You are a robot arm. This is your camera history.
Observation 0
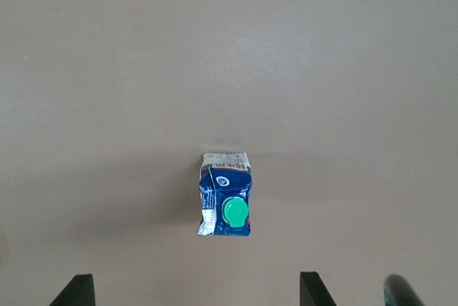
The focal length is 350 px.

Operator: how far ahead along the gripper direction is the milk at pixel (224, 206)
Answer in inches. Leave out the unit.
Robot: 10.0
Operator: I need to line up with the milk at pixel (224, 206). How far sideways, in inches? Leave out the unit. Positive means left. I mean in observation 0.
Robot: -0.7
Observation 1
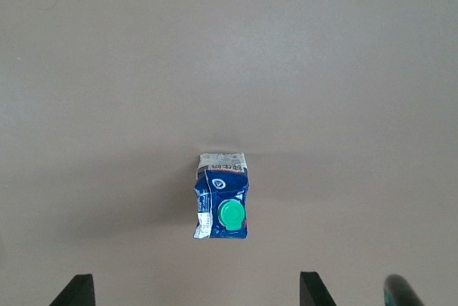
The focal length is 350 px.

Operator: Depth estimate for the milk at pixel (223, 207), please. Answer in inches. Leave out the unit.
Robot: 16.3
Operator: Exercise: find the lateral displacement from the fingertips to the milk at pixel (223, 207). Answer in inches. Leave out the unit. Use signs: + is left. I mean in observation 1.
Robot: -0.7
